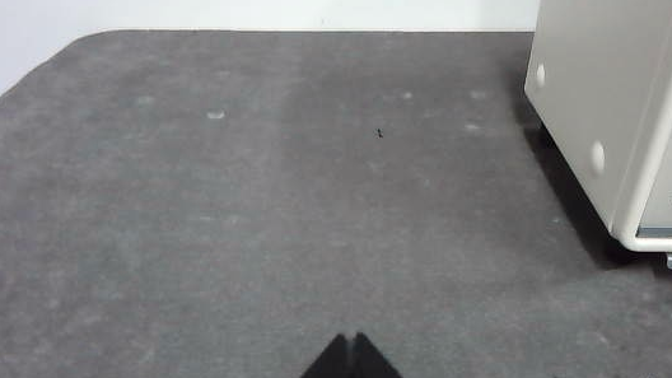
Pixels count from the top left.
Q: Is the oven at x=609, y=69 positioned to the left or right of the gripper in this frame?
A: Right, no doubt.
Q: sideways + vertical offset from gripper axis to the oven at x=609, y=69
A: You'd move 136 mm right and 33 mm up.
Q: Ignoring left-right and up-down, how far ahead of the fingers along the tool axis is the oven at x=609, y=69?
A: Roughly 211 mm ahead of the tips.
